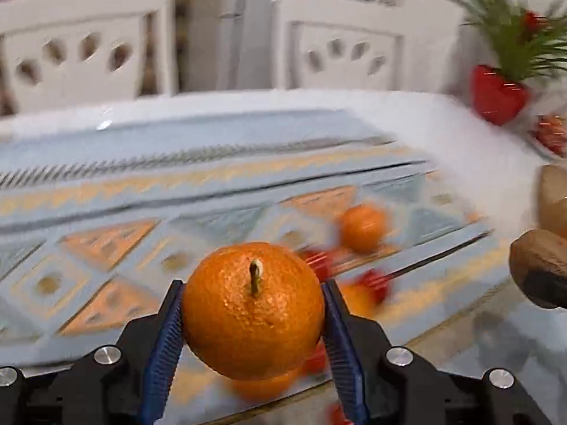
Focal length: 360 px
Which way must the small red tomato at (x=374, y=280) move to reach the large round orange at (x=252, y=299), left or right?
left
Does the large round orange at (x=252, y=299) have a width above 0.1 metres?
no
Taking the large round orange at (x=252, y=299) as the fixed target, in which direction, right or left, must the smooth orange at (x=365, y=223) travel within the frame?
left
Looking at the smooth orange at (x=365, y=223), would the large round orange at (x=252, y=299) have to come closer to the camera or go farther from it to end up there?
farther
